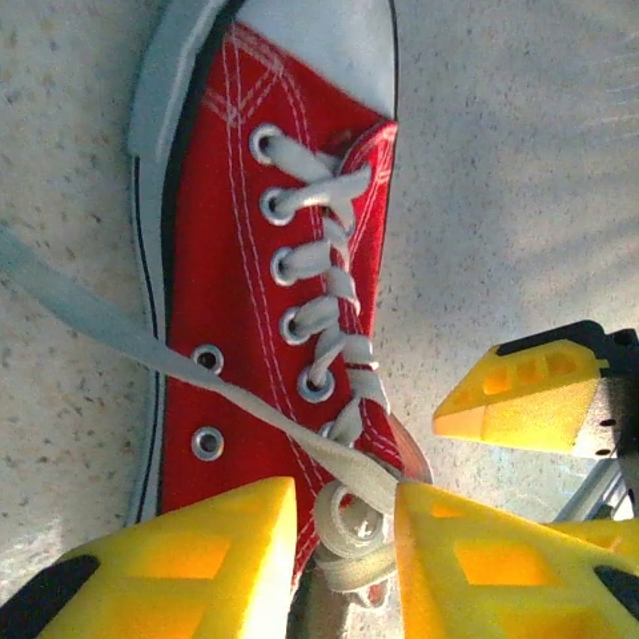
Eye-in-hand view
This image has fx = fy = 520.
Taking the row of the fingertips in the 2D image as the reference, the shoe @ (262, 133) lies above it.
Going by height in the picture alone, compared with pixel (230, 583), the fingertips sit higher.
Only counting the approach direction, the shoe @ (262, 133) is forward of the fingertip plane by 7.0 cm.
